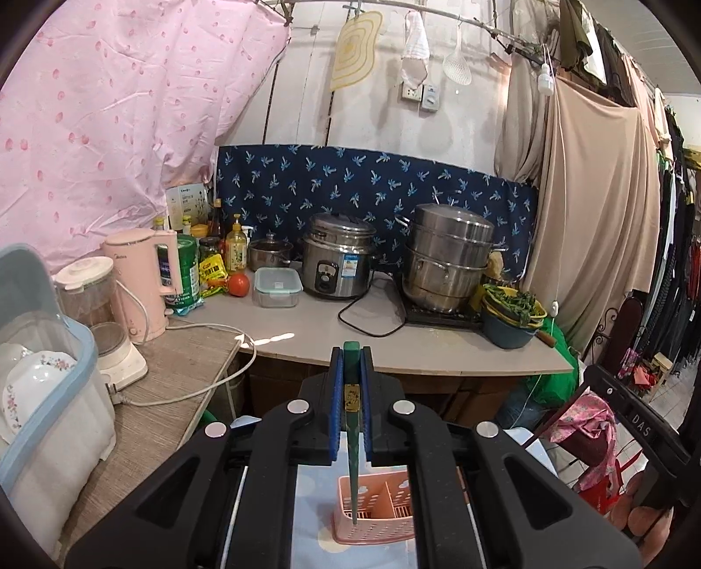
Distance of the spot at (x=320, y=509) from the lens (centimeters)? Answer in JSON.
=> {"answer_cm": 30.6}
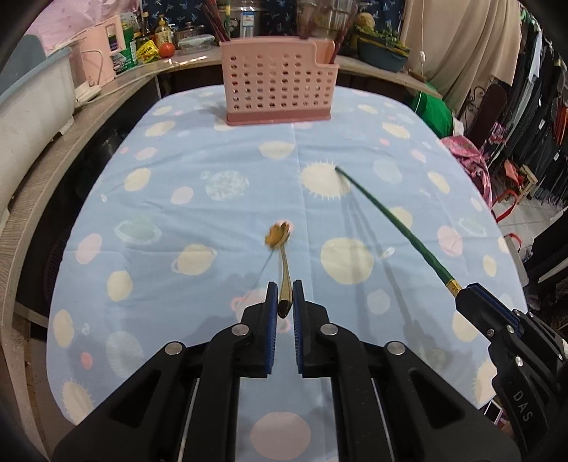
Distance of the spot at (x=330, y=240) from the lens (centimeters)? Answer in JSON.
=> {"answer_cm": 21.4}
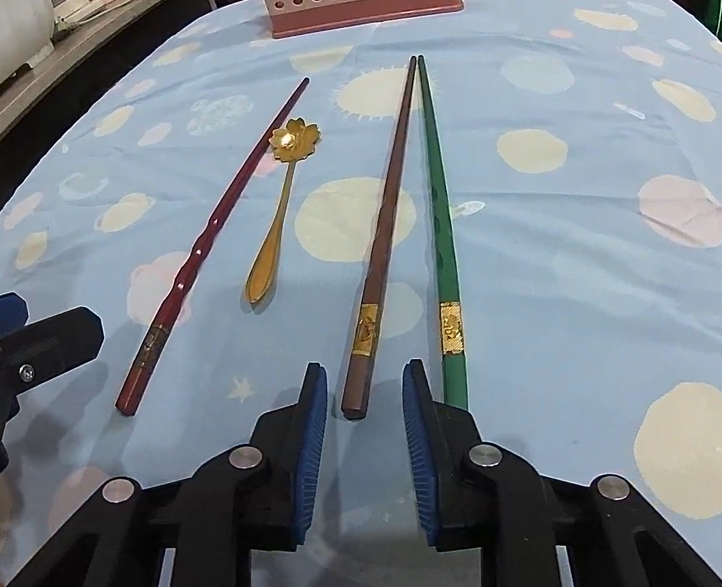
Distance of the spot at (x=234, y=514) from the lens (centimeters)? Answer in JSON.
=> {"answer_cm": 6.0}
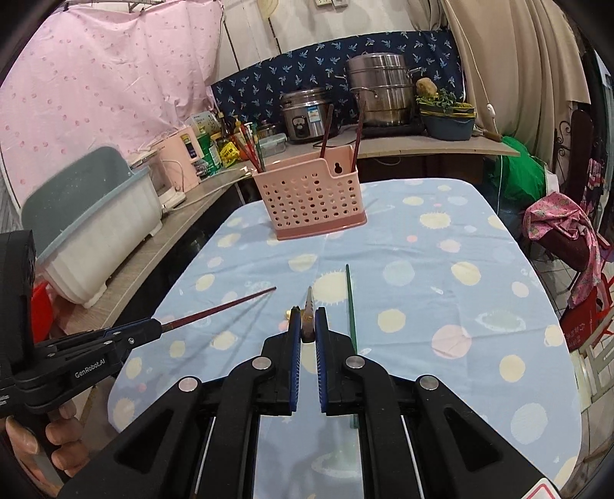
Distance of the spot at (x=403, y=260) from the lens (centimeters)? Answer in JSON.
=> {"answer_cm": 33.8}
